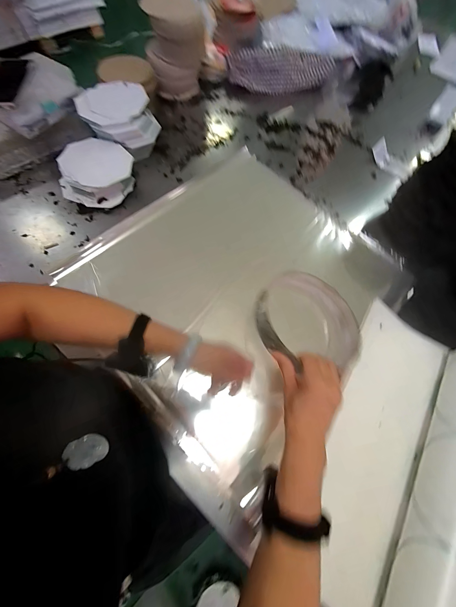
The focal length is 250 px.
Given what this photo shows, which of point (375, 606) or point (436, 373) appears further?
point (436, 373)

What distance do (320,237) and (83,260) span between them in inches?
20.83

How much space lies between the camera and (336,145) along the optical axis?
74.5 centimetres

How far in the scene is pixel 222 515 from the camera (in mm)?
419

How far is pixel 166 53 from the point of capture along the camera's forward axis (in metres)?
0.69

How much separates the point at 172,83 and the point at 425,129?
87.1cm

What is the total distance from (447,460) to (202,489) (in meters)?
0.41

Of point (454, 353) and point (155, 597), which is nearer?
point (454, 353)

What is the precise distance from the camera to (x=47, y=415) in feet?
1.41

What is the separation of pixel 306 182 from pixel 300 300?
36.9 cm

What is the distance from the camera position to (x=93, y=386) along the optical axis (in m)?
0.47

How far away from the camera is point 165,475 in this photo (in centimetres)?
44.0

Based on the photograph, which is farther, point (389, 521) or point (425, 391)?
point (425, 391)

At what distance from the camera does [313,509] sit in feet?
0.93

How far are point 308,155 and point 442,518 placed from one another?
84.8cm

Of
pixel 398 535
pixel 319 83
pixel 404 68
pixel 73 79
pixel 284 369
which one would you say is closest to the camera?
pixel 284 369

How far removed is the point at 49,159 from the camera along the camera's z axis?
64.2 cm

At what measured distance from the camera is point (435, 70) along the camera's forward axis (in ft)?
3.07

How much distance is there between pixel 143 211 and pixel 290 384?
47.0 centimetres

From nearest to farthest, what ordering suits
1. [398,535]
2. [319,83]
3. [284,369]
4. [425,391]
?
[284,369] → [398,535] → [425,391] → [319,83]

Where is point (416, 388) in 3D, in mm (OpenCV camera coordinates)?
(383, 169, 492)

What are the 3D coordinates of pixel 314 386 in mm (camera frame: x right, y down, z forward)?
(113, 105, 317)

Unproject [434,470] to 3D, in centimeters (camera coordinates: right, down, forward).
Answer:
(34.7, 27.7, 41.4)
